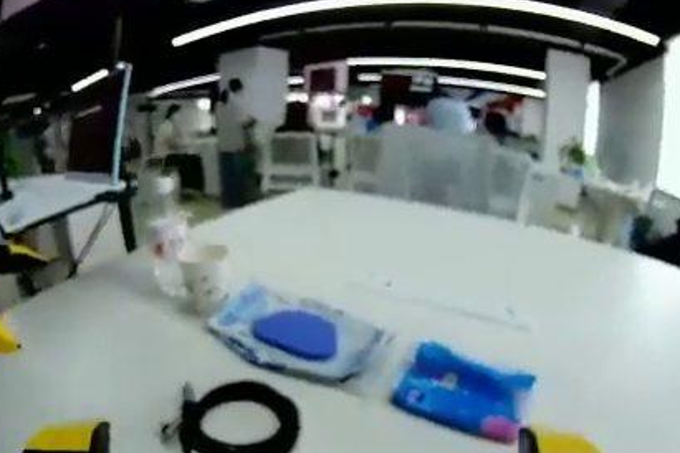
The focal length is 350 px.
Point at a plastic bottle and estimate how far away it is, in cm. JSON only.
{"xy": [169, 227], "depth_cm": 47.1}
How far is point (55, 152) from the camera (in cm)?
417.5
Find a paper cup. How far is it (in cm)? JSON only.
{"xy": [205, 276], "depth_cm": 44.0}
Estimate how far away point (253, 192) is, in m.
3.590
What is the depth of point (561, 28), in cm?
287.0
